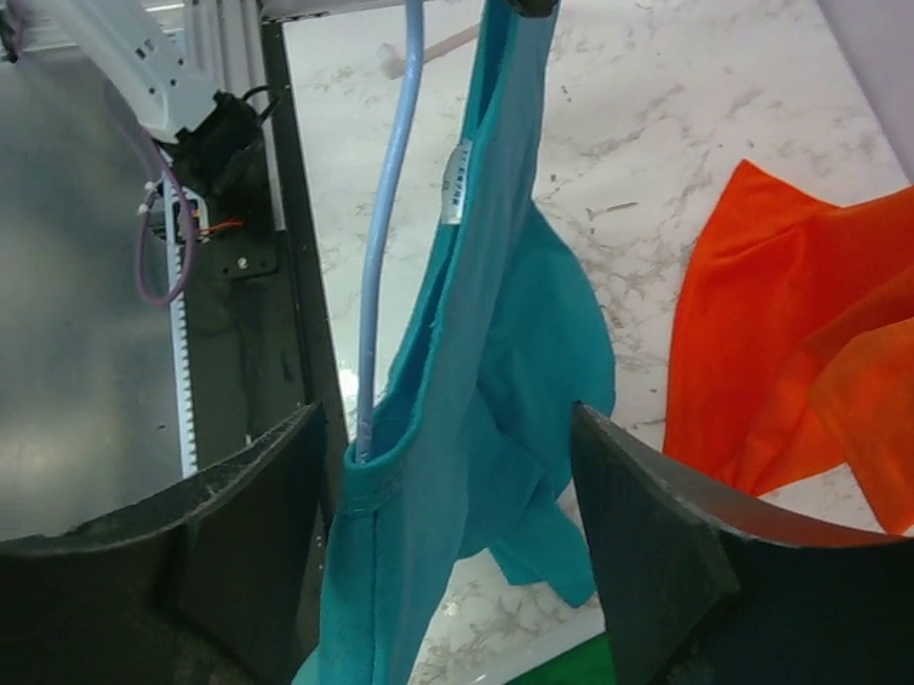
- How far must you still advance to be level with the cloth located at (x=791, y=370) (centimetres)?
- The forward offset of the cloth located at (x=791, y=370) from the gripper's fingertips along the approach axis is 19.4 centimetres.
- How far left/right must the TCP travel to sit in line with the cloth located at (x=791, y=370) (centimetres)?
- The left/right displacement of the cloth located at (x=791, y=370) relative to the tool tip is 27.8 centimetres right.
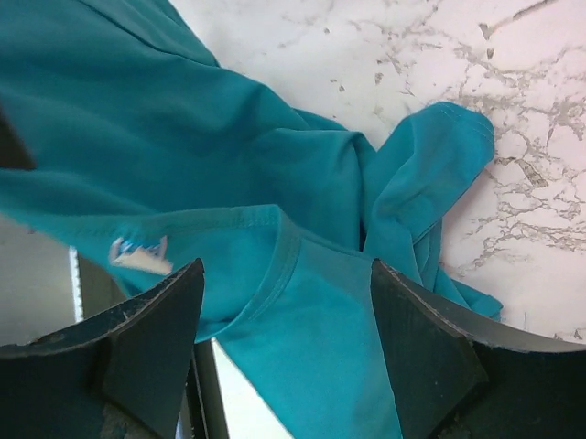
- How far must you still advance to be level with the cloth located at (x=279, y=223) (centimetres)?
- The forward offset of the cloth from the gripper's fingertips along the approach axis is 4.2 centimetres.
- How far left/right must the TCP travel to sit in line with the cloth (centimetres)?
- The left/right displacement of the cloth relative to the tool tip is 0.4 centimetres left.
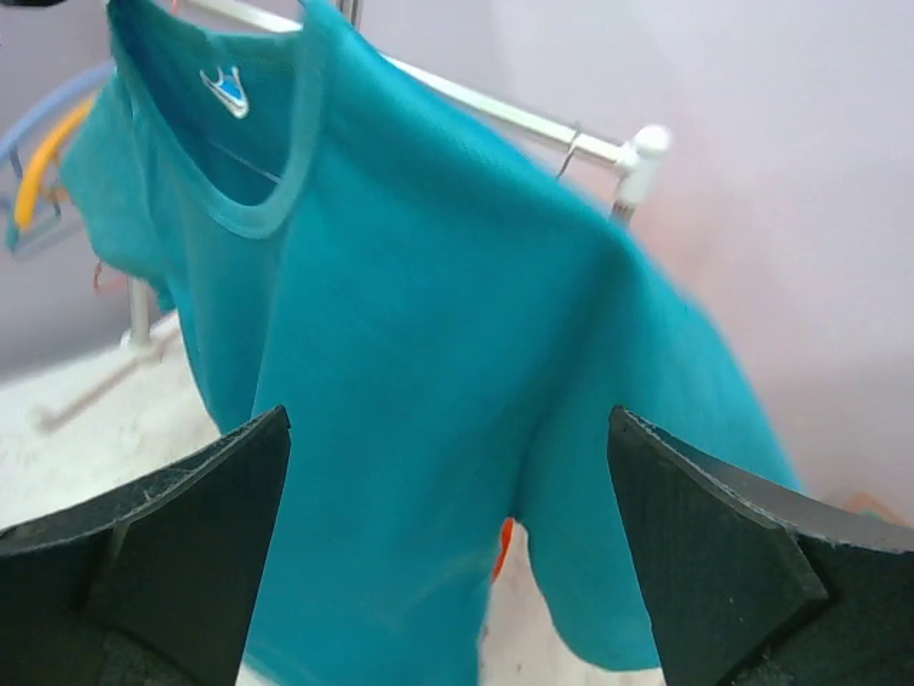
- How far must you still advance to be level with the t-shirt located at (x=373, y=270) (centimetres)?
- The forward offset of the t-shirt from the gripper's fingertips along the approach axis is 7.1 centimetres.
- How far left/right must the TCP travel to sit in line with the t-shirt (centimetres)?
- The left/right displacement of the t-shirt relative to the tool tip is 2.7 centimetres left.
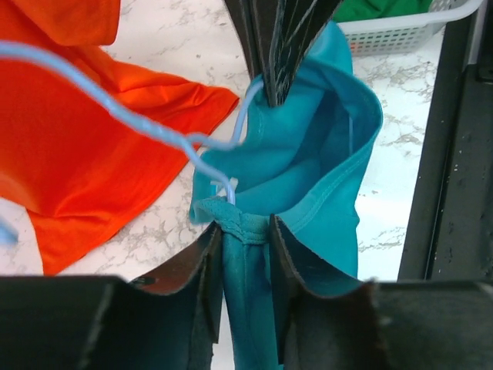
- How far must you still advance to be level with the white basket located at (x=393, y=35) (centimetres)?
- The forward offset of the white basket from the gripper's fingertips along the approach axis is 31.9 centimetres.
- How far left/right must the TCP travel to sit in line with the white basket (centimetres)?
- The left/right displacement of the white basket relative to the tool tip is 18.8 centimetres right.
